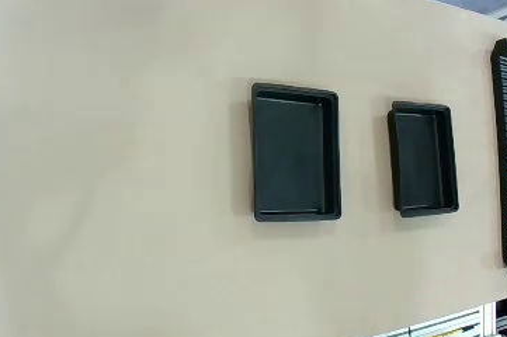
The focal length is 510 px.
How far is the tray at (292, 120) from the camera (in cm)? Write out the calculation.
Actual span ≈ 12.6 cm
Edge pixels: (253, 153), (337, 150)
Apparent span = √((337 - 253)² + (153 - 150)²) = 84 px
Depth = focal length · actual span / apparent span = 510 · 12.6 / 84 = 76.5 cm
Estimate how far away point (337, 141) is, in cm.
73.4
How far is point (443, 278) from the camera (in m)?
0.886
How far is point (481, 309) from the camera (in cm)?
114.0
